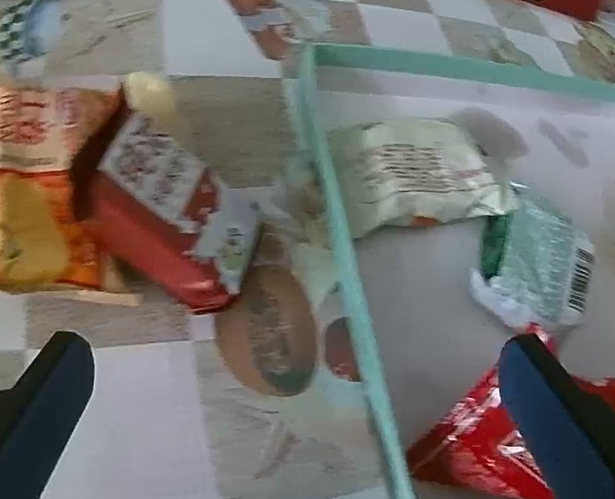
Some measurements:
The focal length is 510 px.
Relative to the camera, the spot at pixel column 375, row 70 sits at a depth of 0.250 metres.
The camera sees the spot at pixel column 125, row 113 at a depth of 0.154 metres.
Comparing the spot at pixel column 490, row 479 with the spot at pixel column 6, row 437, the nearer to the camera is the spot at pixel column 6, row 437.
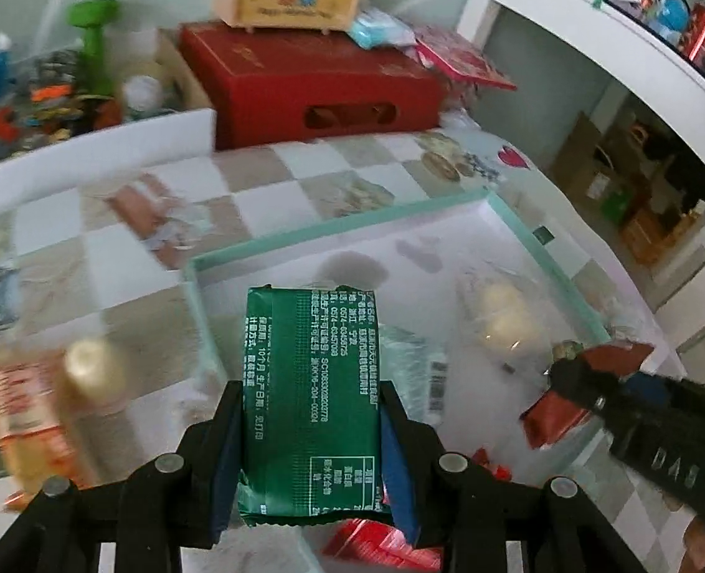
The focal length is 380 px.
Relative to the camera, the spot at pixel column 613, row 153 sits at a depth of 1.422 metres.
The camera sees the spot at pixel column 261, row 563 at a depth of 0.157 metres.
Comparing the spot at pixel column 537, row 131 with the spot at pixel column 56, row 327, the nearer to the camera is the spot at pixel column 56, row 327.
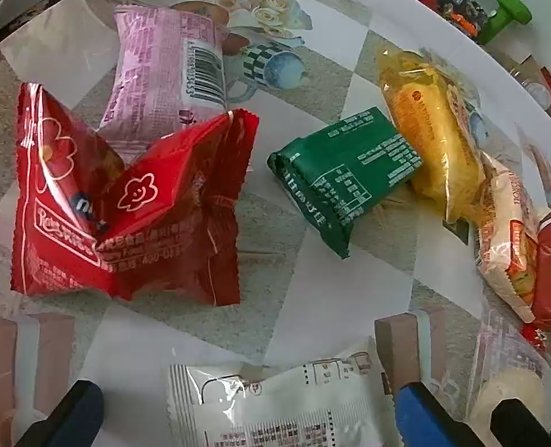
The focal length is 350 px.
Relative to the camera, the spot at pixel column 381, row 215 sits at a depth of 0.175 metres.
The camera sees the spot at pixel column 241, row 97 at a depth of 0.176 metres.
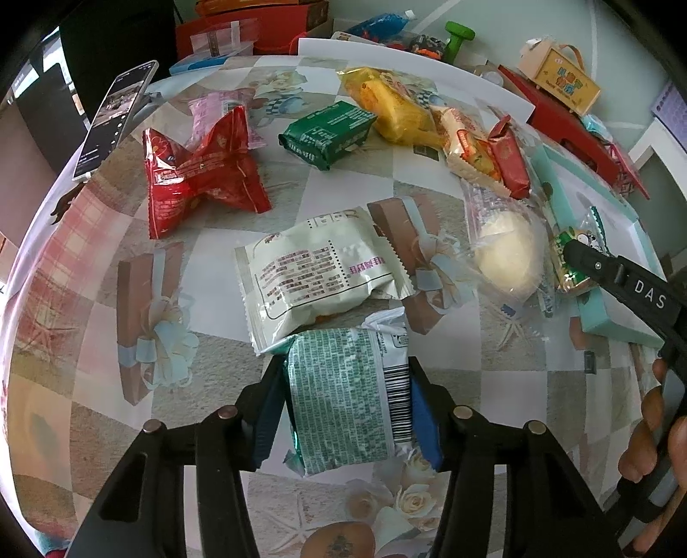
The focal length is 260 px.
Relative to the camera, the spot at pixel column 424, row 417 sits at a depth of 0.079 metres.
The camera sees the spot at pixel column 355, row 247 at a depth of 0.132 metres.
